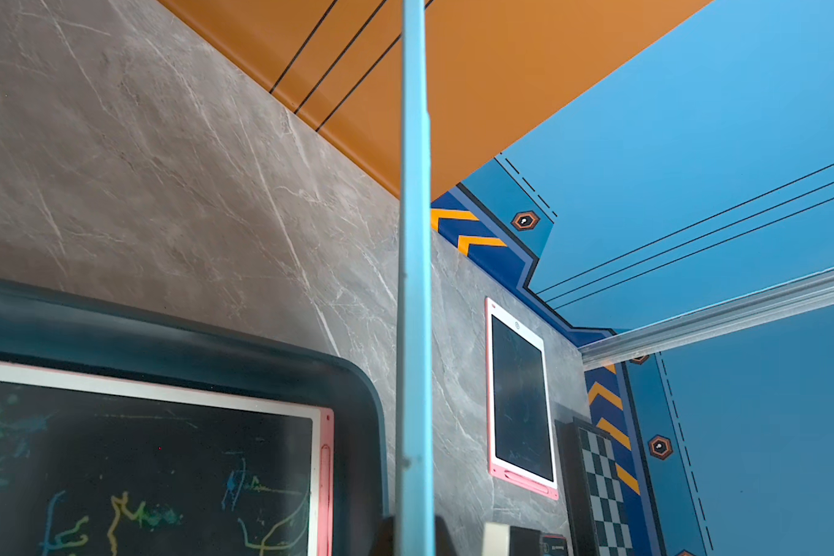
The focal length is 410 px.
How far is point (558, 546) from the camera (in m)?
0.64
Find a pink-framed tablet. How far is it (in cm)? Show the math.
Pixel: (523, 463)
Edge pixels: (510, 314), (524, 487)
Span in pixels = √((524 - 510)² + (487 - 314)²) = 174 px
Real span ≈ 28.1 cm
Distance = focal length · real span / span in pixels = 410 · 28.1 / 174 = 66.2 cm
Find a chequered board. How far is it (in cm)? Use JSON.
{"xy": [613, 534], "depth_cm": 71.1}
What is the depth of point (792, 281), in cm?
76.9
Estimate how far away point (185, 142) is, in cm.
40.9
